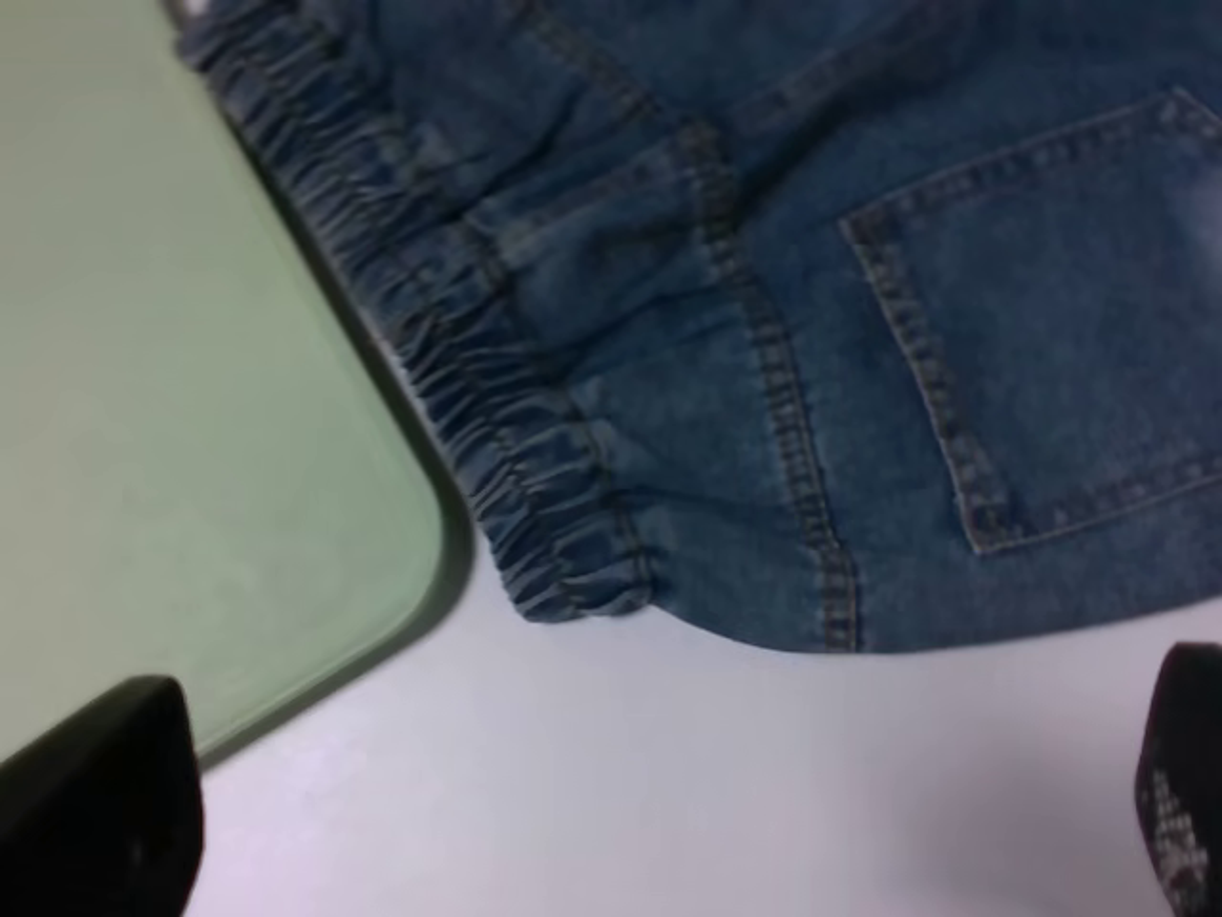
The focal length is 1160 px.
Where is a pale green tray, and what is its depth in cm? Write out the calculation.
Position in the image: (222, 516)
Opposite edges: (221, 123), (221, 753)
Span in pixels = 753 - 123 = 630 px
Real span ~ 20.7 cm
Distance from the camera = focal length * real span / span in pixels = 1160 * 20.7 / 630 = 38.1 cm
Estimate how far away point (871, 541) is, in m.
0.336
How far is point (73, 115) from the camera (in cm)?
40.5
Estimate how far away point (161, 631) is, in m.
0.355
